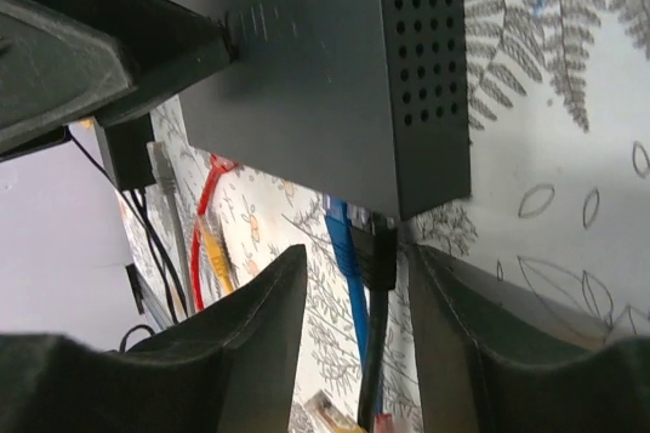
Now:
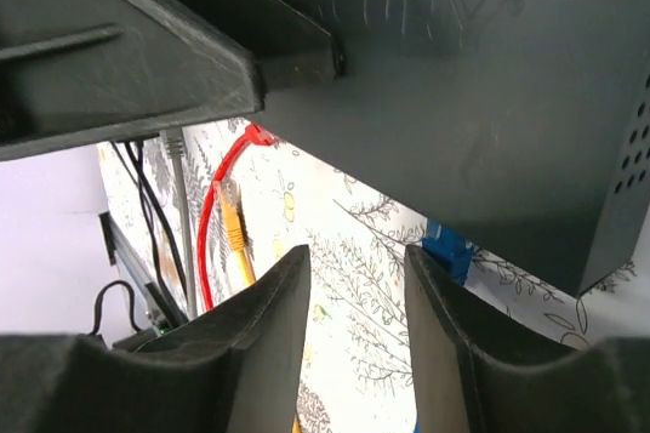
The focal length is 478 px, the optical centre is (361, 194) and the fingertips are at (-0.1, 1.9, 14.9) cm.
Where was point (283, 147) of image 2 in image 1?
[242, 173]
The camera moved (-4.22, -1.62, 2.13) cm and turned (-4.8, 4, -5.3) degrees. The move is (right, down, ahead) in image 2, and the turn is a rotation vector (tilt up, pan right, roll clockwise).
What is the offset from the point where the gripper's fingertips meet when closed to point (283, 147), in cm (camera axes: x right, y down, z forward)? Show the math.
Match in image 1: (242, 173)
Lens distortion: small
With the camera's turn undone = (242, 173) rotated by (4.8, -4, 5.3) degrees = (209, 119)
Shift in x = 209 − 283 = -74 px
Pixels from centre = 209 − 361 = -152 px
Depth = (focal length × move right − pixels from centre × move ahead) / shift = (478 × (-4.22) − (-152) × 2.13) / (-74) = (-2017.16 − (-323.76)) / (-74) = -1693.4 / (-74) = 22.9 cm
Right of the camera = (x − centre x) × depth / focal length = (283 − 361) × 22.9 / 478 = -3.7 cm
Down from the camera = (y − centre y) × depth / focal length = (147 − 194) × 22.9 / 478 = -2.3 cm
From the fingertips = (right, down, depth) − fingertips = (-3.7, -2.3, 22.9) − (-0.1, 1.9, 14.9) = (-3.6, -4.2, 8.0) cm
If I closed now, would that point be between the fingertips? no
